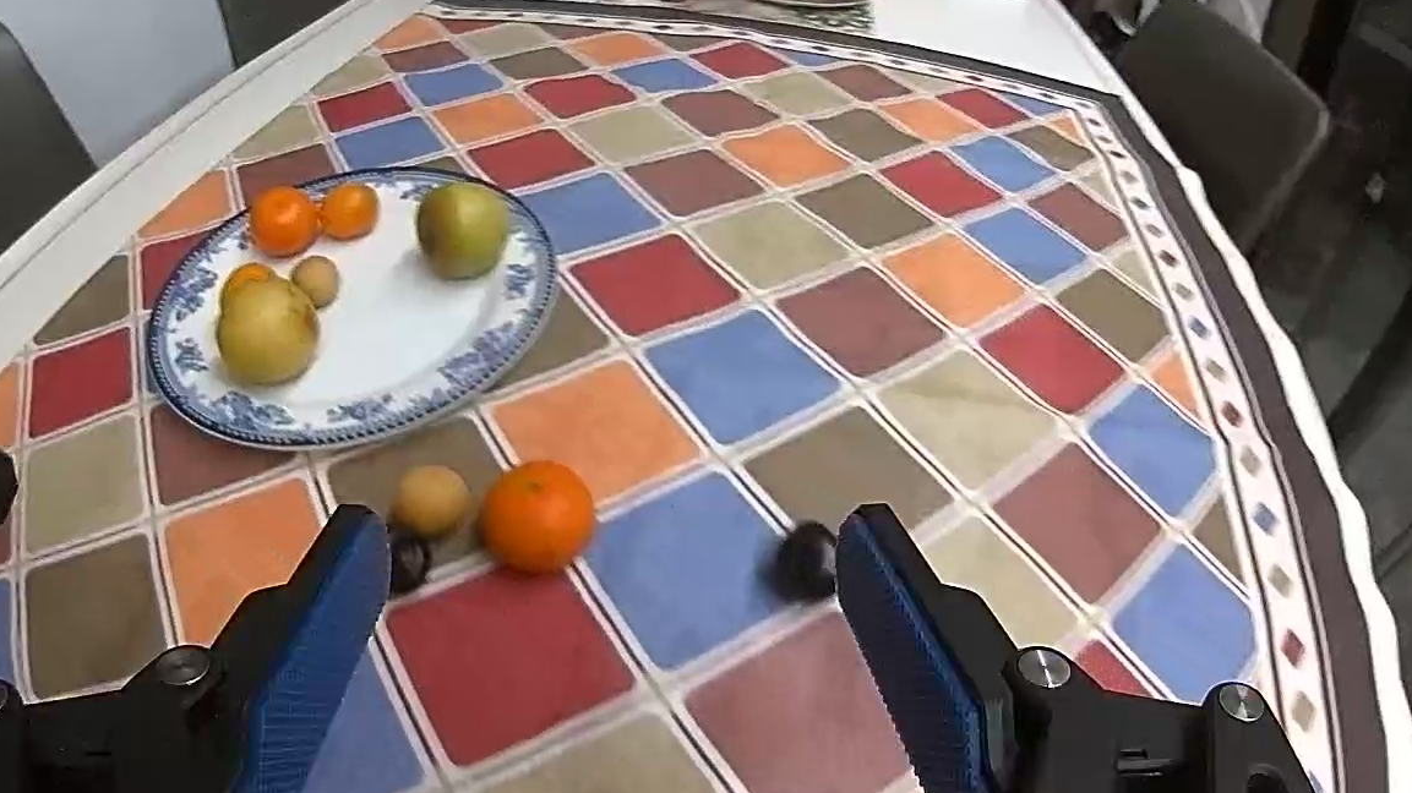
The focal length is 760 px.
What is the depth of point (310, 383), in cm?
32.7
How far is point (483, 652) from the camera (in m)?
0.23
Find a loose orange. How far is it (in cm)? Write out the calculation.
Position in the image: (538, 515)
Edges: (480, 517), (594, 517)
Size in the image = 594 − 480 = 114 px
Actual size ≈ 3.9 cm
Depth = focal length × actual size / size in the image = 760 × 3.9 / 114 = 26.0 cm
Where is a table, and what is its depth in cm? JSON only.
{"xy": [909, 323], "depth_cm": 36.3}
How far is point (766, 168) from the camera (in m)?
0.47
